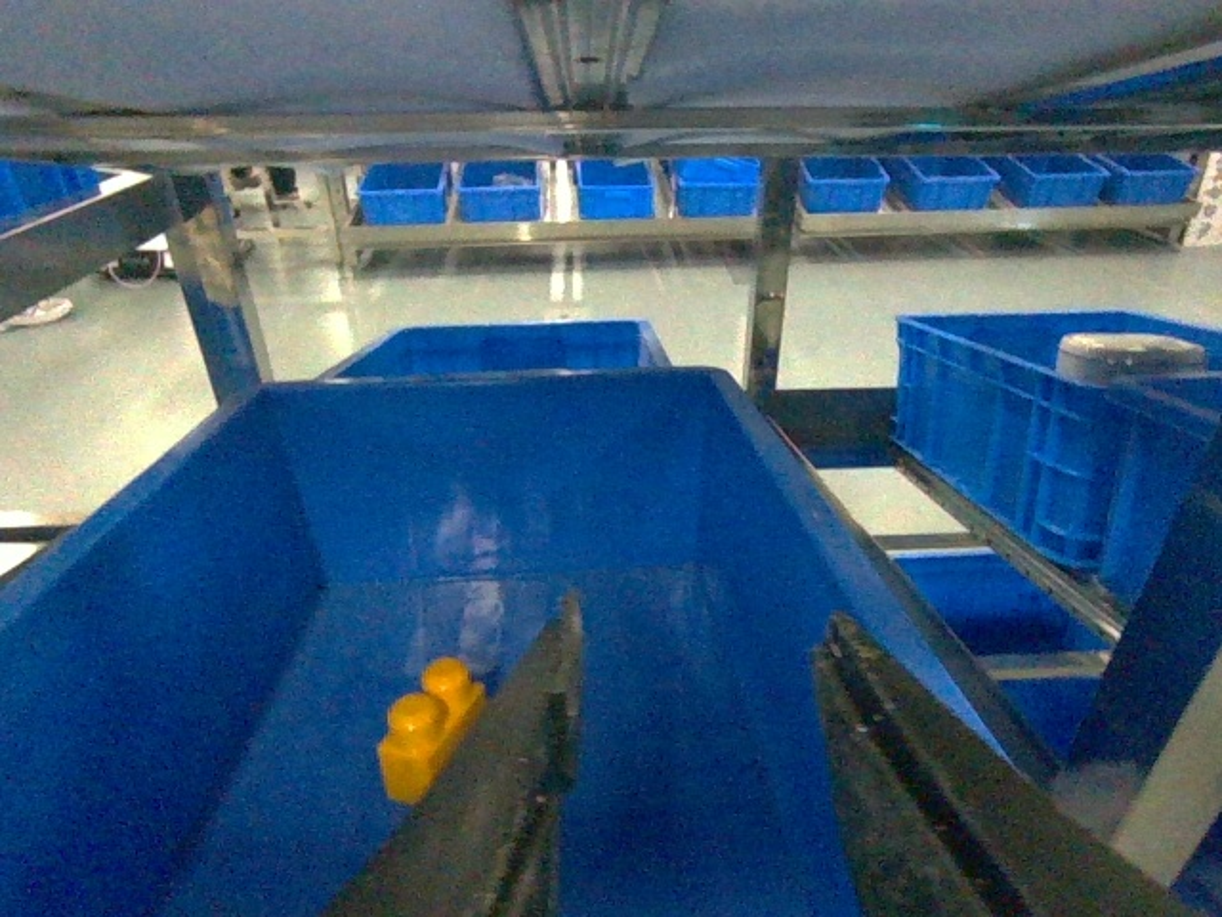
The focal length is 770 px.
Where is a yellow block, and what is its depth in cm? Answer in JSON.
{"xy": [430, 721], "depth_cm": 40.3}
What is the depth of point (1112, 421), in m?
0.601
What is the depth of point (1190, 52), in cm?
27.5
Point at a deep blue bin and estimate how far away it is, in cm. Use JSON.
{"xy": [541, 344], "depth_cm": 101.0}
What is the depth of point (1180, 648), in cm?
26.2
